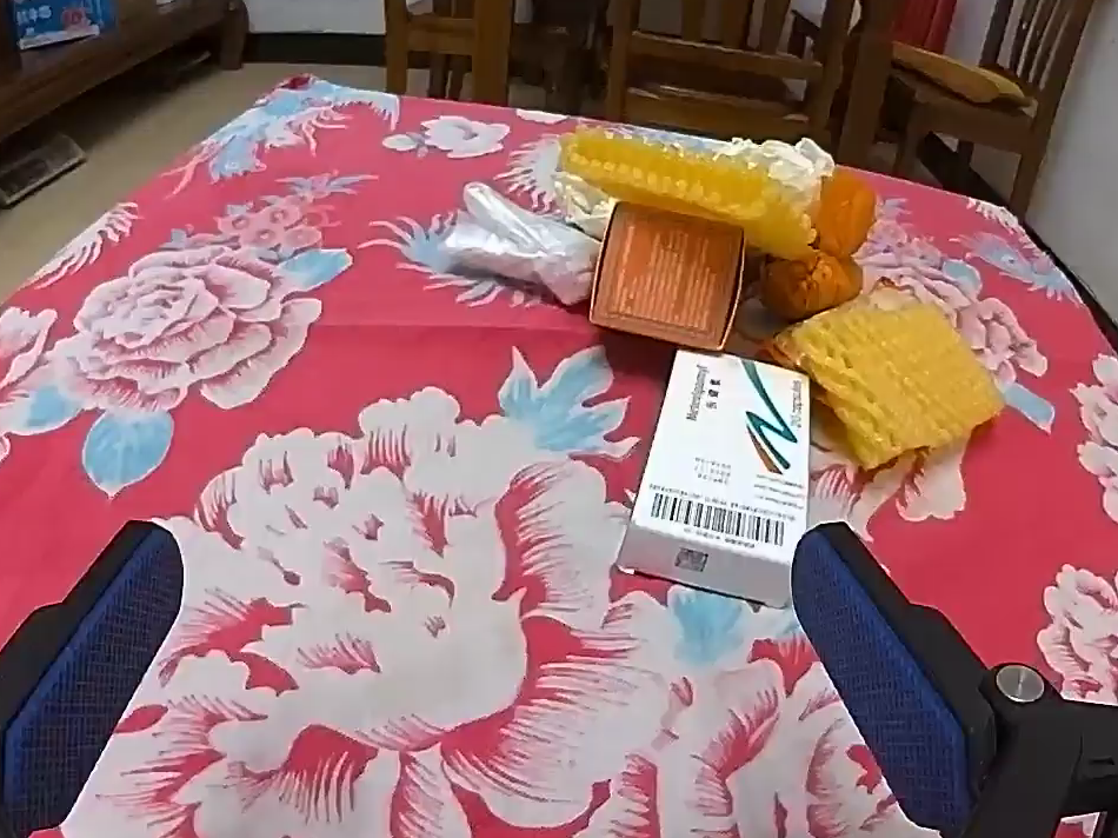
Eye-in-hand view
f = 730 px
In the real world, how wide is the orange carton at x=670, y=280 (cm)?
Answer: 5.2 cm
